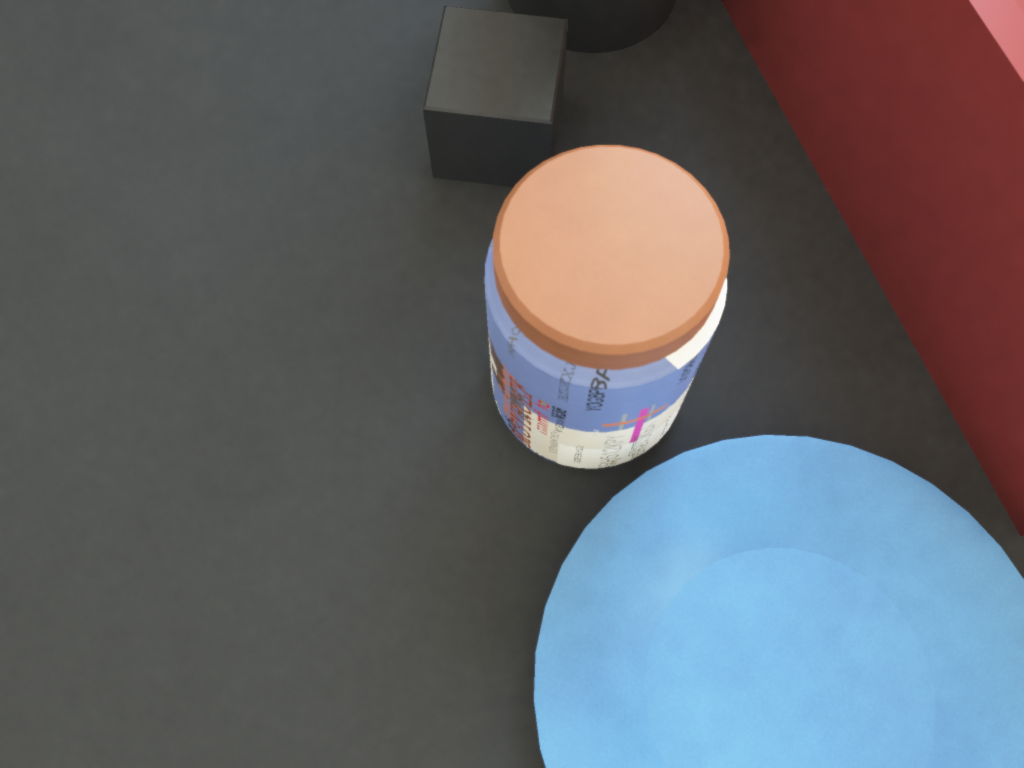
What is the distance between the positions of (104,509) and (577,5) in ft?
0.867

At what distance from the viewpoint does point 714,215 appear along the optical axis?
27.3 cm

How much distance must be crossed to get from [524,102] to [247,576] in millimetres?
195

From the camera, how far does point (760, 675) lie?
33.0cm

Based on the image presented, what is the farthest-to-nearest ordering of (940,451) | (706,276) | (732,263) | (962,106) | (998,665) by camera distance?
(732,263) → (940,451) → (998,665) → (962,106) → (706,276)

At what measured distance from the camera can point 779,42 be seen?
15.60 inches

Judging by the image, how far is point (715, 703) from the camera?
32.7cm

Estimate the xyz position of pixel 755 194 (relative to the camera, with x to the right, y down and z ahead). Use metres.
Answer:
(0.098, -0.076, 0.399)

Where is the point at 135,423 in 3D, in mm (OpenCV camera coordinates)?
(-139, 15, 367)

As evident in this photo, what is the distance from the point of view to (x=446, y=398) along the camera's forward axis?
36.9 cm

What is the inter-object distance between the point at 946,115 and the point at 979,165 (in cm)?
2.0

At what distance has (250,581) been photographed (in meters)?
0.346

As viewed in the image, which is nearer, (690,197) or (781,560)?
(690,197)

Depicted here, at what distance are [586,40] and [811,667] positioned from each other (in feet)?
0.860

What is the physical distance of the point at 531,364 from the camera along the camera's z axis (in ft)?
0.920

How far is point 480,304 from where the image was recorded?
383 millimetres

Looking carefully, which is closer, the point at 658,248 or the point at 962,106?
the point at 658,248
